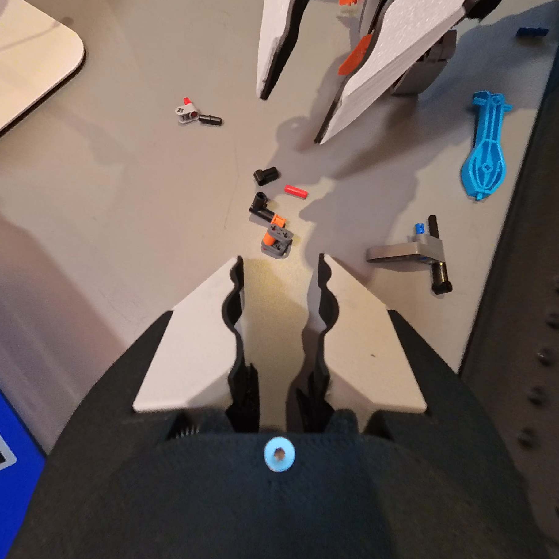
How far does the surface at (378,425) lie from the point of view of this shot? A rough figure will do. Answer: Roughly 6 centimeters
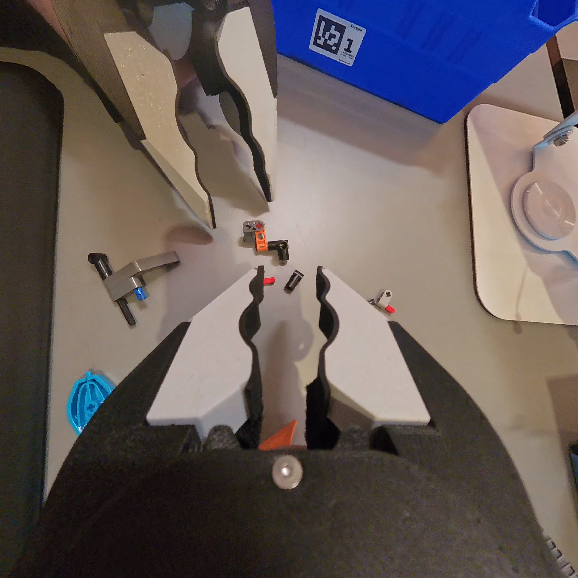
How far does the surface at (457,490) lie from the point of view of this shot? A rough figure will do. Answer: Roughly 5 centimeters
